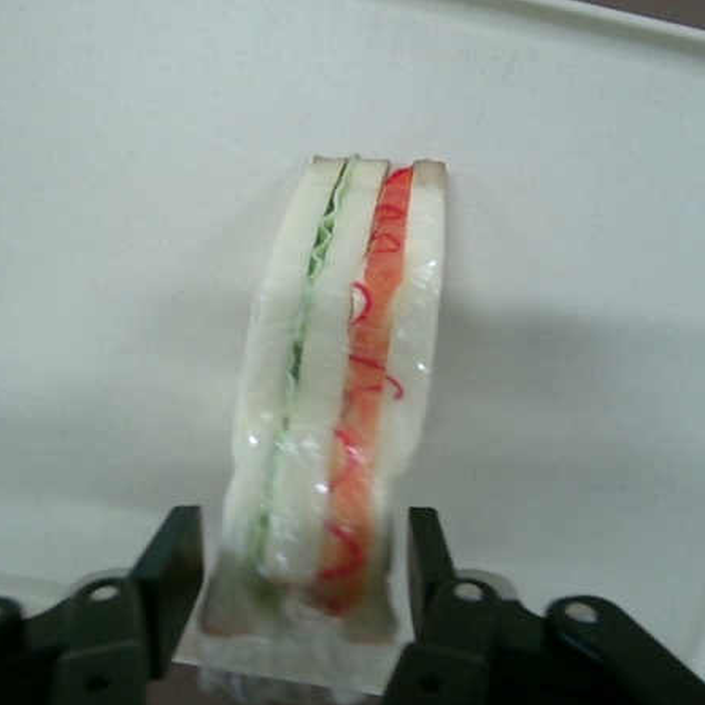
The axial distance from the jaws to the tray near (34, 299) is 69mm.
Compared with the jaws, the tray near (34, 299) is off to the left.
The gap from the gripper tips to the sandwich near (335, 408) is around 42mm.
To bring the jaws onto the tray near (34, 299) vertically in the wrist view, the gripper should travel 56mm up.
